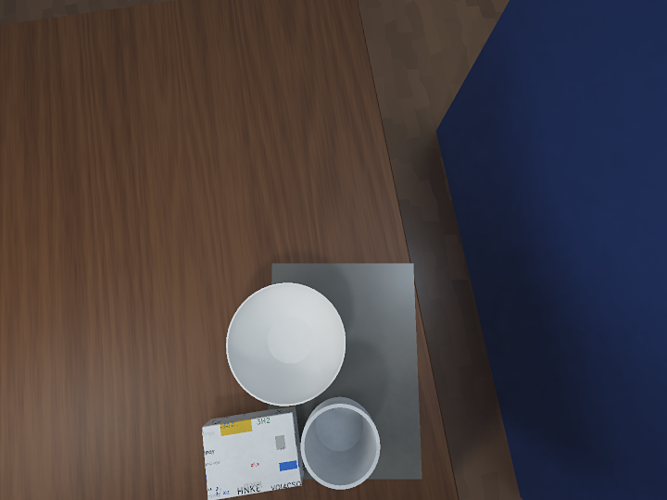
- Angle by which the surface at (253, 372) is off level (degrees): 47
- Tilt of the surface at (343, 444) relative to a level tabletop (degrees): 1
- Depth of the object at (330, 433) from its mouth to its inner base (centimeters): 7.1
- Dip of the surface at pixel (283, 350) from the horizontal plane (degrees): 0
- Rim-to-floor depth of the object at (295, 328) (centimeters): 4.6
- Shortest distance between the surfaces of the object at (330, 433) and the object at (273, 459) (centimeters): 1.2
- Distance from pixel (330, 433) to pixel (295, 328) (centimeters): 14.3
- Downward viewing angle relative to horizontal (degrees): 80
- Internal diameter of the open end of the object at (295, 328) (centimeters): 14.4
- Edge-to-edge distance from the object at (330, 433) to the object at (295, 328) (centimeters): 1.1
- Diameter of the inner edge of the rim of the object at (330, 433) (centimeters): 8.1
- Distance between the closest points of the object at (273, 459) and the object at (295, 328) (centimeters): 1.5
